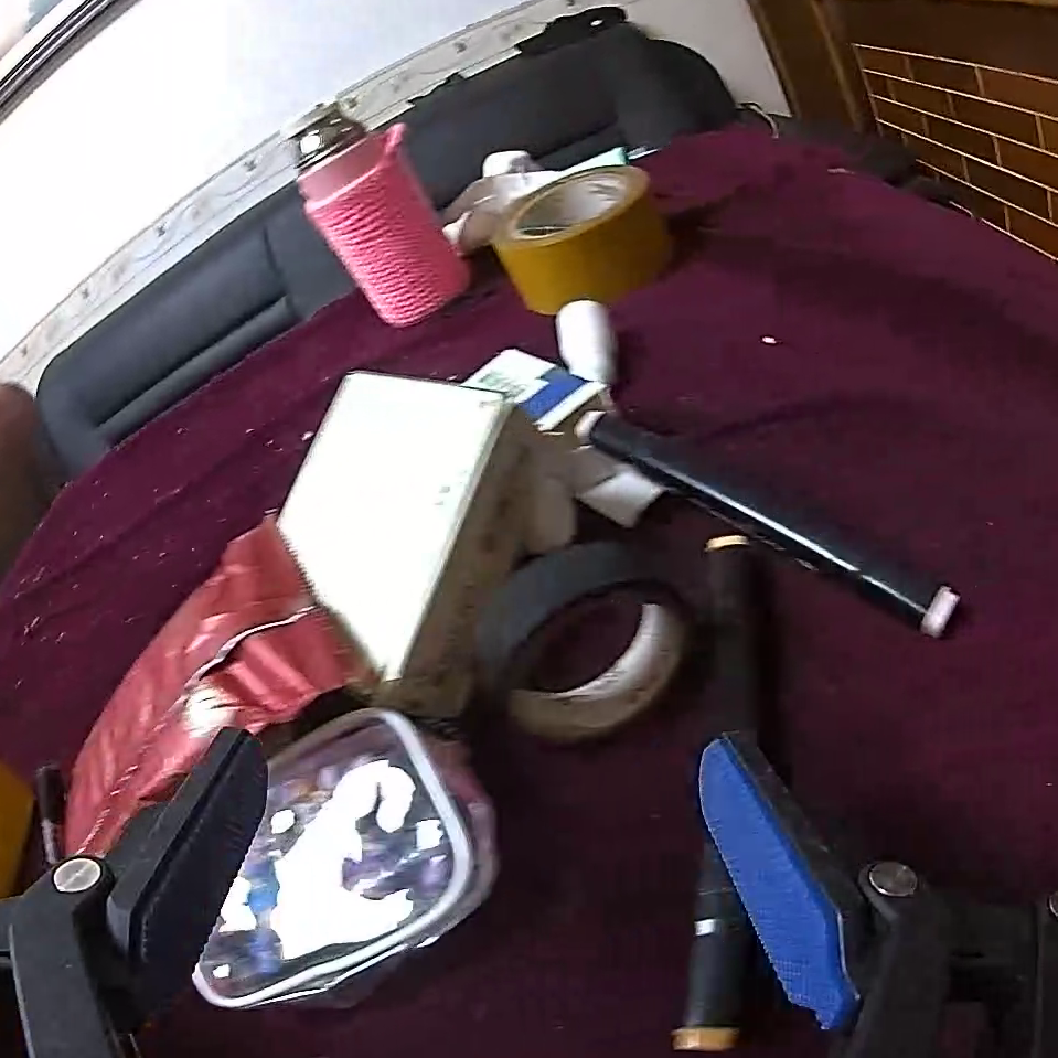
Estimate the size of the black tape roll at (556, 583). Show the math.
Real size ~ 5.5 cm
Edges: (513, 718), (650, 561)
Size in the image = sqrt((650 - 513)**2 + (718 - 561)**2) = 208 px
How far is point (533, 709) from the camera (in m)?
0.182
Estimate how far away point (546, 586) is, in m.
0.163
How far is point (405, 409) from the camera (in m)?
0.225
